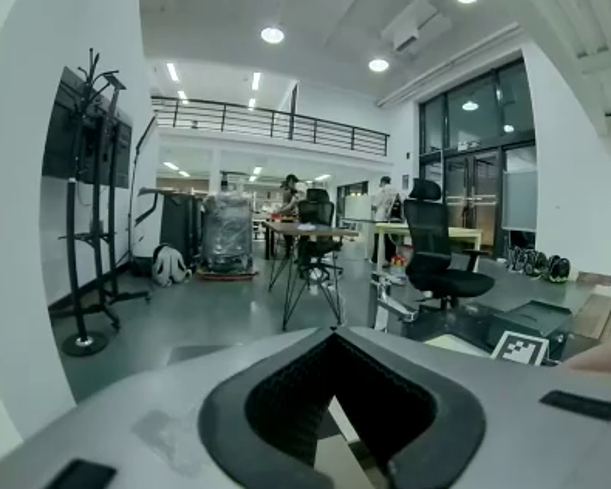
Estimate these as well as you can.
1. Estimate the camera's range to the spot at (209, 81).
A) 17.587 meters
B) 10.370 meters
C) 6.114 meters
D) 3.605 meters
C
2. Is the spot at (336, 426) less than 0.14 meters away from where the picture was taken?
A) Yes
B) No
B
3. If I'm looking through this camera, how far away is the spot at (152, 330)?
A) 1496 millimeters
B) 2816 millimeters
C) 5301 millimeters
A
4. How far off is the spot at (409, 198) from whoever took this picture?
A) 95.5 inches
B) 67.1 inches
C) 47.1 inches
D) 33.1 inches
B
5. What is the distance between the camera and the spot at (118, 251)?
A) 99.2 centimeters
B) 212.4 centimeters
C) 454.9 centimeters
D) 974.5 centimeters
B
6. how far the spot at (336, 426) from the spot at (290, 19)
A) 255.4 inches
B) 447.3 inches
A
